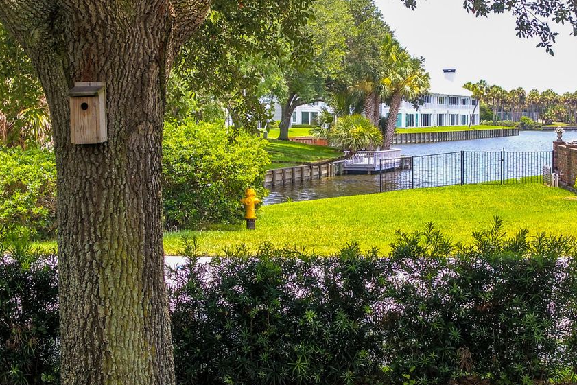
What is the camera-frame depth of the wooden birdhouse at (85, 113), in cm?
392.6
